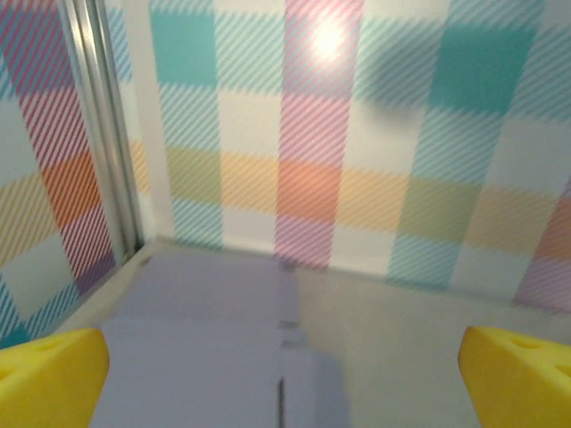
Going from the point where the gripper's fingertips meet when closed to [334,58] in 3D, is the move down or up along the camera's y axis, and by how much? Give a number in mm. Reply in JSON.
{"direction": "up", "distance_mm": 221}

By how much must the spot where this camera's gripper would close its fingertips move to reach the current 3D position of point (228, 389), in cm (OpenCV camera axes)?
(-5.1, 13.5, 24.7)

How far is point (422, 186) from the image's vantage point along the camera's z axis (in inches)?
17.84

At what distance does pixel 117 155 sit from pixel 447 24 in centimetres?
46.6

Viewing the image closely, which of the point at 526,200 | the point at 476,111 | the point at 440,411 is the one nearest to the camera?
the point at 440,411

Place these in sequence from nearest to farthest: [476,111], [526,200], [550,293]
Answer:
[476,111]
[526,200]
[550,293]

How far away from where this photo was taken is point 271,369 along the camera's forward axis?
0.361 m

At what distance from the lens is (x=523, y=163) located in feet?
1.345

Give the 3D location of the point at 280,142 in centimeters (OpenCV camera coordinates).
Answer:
(0.0, -9.9, 47.6)

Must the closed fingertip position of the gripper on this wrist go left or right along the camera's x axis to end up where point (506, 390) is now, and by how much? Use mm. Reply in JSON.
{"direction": "right", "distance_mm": 49}

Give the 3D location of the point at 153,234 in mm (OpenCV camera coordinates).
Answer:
(-222, 33, 608)

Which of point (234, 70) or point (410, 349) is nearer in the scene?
point (410, 349)

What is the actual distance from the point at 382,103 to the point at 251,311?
30.1 cm

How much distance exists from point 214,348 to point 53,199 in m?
0.291

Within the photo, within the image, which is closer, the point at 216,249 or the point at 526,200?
the point at 526,200

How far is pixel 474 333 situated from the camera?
0.288 feet

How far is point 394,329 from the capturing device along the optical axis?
441 mm

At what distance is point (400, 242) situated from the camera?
19.53 inches

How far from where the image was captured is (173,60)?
1.519 ft

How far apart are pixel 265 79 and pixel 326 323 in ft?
1.048

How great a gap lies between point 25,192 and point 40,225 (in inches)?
1.89

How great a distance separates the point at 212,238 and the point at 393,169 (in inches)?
11.93

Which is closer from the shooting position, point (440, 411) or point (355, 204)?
point (440, 411)

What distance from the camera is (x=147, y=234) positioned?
611 millimetres

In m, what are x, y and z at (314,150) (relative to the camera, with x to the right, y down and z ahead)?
(0.046, -0.087, 0.470)

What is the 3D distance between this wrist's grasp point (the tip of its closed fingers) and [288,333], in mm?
328

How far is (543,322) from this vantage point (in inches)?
18.04
